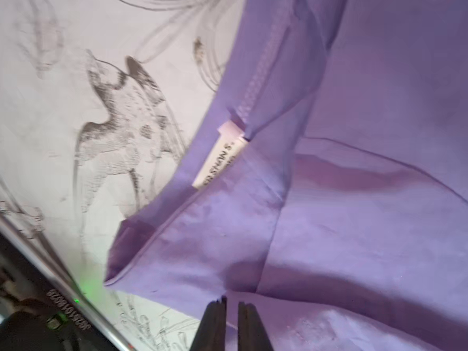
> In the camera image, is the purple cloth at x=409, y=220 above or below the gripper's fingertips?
above
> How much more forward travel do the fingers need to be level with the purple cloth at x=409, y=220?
4.0 centimetres
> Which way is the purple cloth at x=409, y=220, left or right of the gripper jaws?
right
